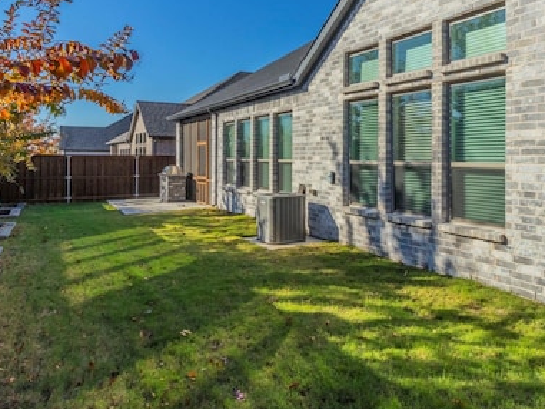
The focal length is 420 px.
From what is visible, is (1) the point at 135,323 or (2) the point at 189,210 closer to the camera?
(1) the point at 135,323

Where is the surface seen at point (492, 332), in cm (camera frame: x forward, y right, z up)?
(419, 223, -128)

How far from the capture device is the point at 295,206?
9033 millimetres

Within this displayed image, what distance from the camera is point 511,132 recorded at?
509 cm

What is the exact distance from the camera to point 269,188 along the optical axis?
11577mm

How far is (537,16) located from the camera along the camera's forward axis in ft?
15.4

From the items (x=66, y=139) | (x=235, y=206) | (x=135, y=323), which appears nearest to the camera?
(x=135, y=323)

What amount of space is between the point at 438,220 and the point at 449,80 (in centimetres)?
209

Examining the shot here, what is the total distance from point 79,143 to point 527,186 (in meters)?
44.5

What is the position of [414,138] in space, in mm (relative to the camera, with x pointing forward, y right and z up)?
(6777, 2370, 1118)

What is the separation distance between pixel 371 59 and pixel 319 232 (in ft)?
12.4

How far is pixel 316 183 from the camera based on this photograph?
363 inches

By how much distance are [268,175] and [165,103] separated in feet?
71.4

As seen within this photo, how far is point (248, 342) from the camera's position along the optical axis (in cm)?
416

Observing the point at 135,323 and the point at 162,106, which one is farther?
the point at 162,106

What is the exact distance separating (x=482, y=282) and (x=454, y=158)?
1800 millimetres

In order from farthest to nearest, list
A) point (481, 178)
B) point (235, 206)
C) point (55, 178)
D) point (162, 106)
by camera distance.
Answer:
point (162, 106), point (55, 178), point (235, 206), point (481, 178)

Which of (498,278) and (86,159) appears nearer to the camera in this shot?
(498,278)

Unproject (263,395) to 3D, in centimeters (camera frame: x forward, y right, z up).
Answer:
(325, -5, -141)

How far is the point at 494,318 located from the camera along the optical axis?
4.56m

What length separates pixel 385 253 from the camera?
24.3ft

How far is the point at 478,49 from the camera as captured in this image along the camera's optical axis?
5529mm

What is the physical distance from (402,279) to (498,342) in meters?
2.16
